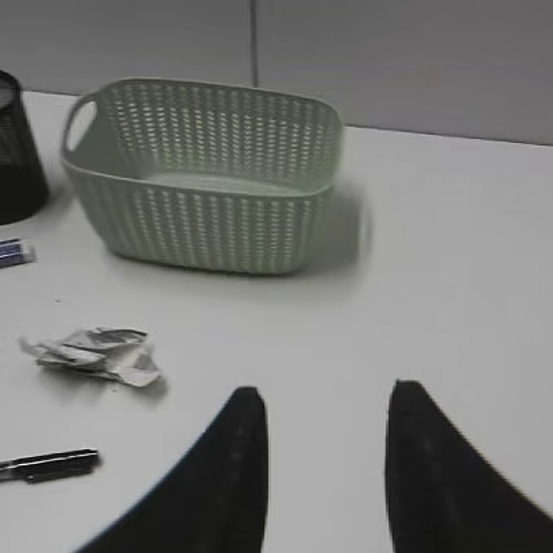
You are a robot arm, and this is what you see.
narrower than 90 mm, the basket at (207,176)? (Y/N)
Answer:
N
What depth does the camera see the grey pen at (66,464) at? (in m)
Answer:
Depth: 0.397 m.
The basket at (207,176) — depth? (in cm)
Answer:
61.2 cm.
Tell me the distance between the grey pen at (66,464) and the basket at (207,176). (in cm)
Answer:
Best guess: 30.5 cm.
